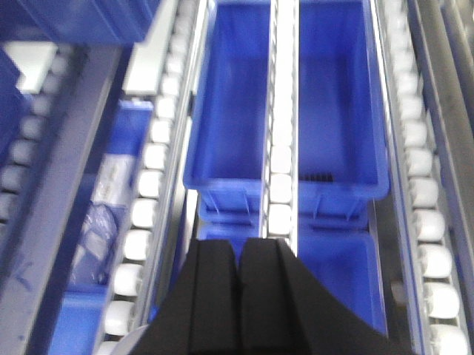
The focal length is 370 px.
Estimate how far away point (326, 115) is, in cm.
85.8
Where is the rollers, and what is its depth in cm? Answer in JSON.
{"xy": [280, 185], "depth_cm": 40.9}
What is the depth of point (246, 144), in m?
0.86
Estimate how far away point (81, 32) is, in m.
0.45
